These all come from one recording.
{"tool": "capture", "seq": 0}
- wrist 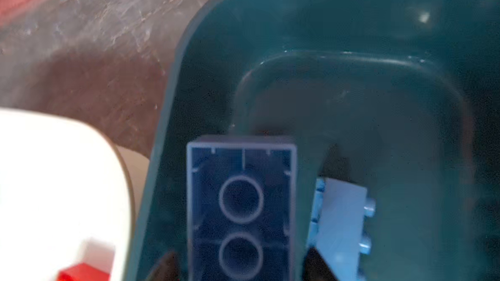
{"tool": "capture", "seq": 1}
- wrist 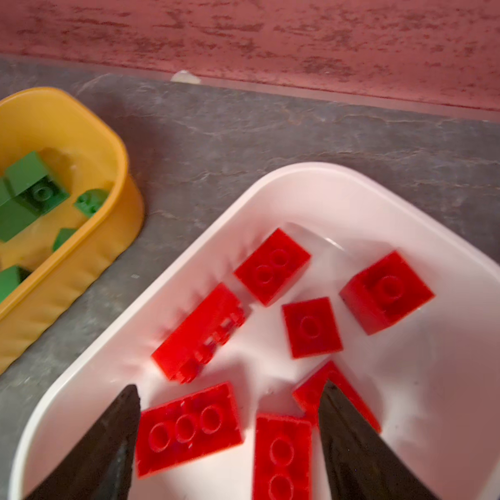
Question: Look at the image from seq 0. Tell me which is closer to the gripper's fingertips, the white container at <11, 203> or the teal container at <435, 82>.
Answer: The teal container.

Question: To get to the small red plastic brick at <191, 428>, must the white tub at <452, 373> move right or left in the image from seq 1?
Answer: Left.

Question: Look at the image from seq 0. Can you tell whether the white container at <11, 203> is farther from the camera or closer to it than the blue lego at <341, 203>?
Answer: Farther.

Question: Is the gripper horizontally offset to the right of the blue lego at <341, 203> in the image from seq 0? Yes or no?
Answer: No.

